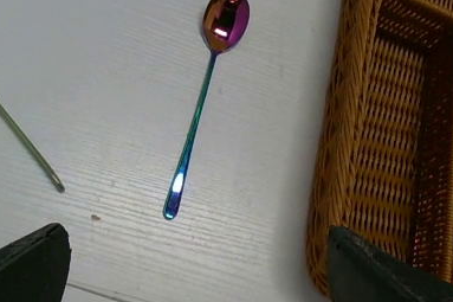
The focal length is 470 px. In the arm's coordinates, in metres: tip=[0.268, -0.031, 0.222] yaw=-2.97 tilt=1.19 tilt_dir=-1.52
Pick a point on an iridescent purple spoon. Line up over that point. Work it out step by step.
Iridescent purple spoon: at (227, 12)
Spot straight below the gripper: (120, 283)
Error right in the image: about 0.073 m
Error up in the image: about 0.231 m
Image right, in the arm's axes = (cos(yaw), sin(yaw)) = (cos(-2.97), sin(-2.97)) = (-0.985, -0.171)
Image up, in the arm's axes = (-sin(yaw), cos(yaw)) = (0.171, -0.985)
Move = error right * image right + error up * image up = 0.073 * (-0.985, -0.171) + 0.231 * (0.171, -0.985) = (-0.032, -0.240) m
New position = tip + move = (0.268, -0.031) + (-0.032, -0.240) = (0.236, -0.271) m
Length of the move = sqrt((-0.032)^2 + (-0.240)^2) = 0.242 m
Lined up before moving (within 0.02 m)? 0.242 >= 0.02, so no
